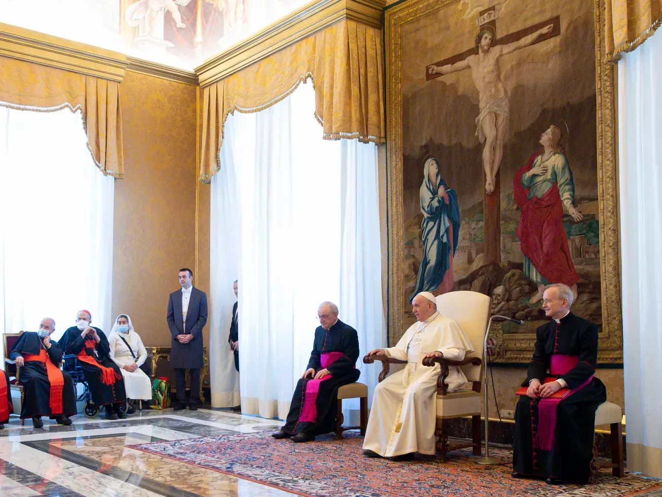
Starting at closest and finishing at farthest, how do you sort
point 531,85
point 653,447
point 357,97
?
point 653,447 → point 531,85 → point 357,97

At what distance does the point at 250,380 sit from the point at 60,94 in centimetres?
389

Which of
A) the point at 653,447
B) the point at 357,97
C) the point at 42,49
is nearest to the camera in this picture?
the point at 653,447

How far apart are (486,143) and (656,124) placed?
1.53 metres

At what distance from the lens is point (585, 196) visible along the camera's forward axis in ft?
17.5

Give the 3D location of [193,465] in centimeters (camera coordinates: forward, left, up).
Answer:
(488, 92, -145)

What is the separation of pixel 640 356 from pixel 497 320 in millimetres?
1350

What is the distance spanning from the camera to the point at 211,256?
9031 mm

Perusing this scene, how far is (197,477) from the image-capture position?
447 cm

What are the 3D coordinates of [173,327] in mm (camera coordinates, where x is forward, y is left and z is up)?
(8465, 1826, -915)

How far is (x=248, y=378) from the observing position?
8053mm

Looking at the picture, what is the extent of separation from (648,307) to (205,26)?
6.76 metres

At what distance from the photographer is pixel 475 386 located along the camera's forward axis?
5.52 m

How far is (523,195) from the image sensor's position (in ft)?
18.8

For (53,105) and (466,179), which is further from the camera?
(53,105)

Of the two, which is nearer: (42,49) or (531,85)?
(531,85)

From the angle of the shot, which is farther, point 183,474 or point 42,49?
point 42,49

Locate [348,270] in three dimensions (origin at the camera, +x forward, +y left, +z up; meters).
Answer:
(7.01, -0.17, -0.21)

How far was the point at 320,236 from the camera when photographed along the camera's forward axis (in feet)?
24.2

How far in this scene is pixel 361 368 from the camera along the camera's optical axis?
6914 mm

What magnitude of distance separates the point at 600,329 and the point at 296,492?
8.10 ft

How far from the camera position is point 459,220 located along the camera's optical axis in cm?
620

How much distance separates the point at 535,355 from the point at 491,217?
1.44 meters
